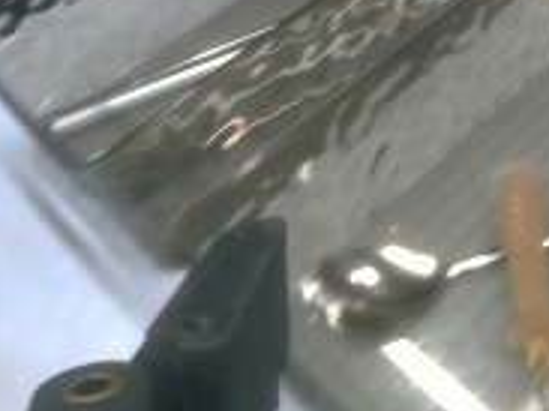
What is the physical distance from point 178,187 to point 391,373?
117mm

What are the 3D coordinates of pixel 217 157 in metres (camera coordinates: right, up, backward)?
(-0.023, 0.021, -0.290)

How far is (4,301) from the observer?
0.329 m

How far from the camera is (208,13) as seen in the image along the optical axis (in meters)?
0.432

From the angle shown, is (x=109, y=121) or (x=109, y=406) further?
(x=109, y=121)

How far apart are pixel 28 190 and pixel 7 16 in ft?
0.294

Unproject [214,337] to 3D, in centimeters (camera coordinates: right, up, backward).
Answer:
(-0.6, -1.4, -7.0)

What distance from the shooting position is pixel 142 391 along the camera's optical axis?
0.222 ft

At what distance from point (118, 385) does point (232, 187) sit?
0.535 feet

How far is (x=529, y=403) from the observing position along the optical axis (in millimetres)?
221

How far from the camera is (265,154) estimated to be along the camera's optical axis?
233 mm

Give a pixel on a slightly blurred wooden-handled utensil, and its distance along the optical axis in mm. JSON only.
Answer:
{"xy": [529, 268], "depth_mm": 247}

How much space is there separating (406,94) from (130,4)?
0.203 m

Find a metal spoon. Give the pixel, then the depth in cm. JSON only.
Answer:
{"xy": [382, 274], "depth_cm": 25.3}

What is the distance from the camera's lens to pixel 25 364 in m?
0.302

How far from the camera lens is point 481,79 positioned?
0.961ft

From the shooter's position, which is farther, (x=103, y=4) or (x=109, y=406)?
(x=103, y=4)

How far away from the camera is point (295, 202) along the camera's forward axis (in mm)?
255

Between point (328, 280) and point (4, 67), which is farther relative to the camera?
point (4, 67)
